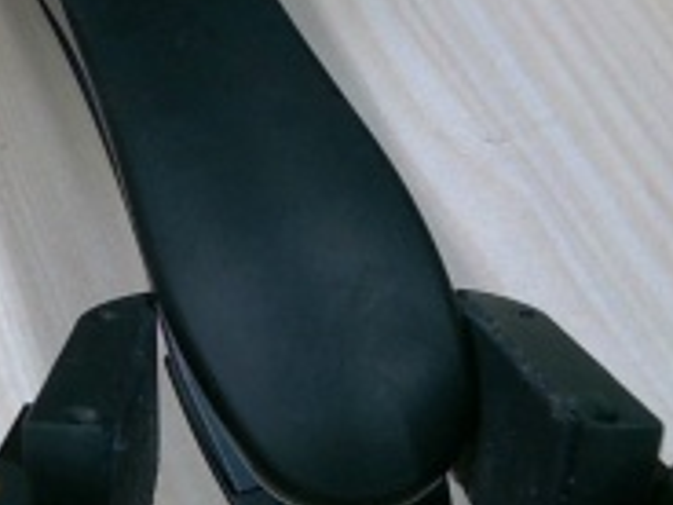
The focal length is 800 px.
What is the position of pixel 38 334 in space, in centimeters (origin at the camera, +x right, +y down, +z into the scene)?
(-7.4, 2.0, 18.9)

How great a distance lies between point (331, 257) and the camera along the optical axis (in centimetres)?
9.7

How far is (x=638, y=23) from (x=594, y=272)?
0.072m

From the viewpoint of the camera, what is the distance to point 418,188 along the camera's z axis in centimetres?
20.6

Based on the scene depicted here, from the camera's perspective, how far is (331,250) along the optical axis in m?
0.098

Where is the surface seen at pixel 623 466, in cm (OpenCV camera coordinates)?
(2.5, 1.9, 7.4)

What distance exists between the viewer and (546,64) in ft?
0.719

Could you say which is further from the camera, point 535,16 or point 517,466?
point 535,16

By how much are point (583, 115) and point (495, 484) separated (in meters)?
0.145

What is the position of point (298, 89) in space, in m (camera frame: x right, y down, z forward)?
(-0.006, -0.023, 0.116)

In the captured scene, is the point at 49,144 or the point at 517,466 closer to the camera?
the point at 517,466

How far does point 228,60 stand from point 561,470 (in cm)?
7.6

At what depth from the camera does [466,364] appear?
0.096 m

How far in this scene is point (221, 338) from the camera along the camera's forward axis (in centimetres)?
9.4

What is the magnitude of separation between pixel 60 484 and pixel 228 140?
56mm

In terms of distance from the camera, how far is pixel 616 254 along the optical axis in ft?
0.657

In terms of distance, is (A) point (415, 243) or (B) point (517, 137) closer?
(A) point (415, 243)

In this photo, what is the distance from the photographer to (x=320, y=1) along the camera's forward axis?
0.225 meters

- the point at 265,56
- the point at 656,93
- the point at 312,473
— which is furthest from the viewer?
the point at 656,93

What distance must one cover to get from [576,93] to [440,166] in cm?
4.0

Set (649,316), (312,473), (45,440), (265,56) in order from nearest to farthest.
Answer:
(45,440) < (312,473) < (265,56) < (649,316)

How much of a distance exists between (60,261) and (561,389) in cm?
14.9

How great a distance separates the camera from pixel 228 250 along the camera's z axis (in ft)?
0.322
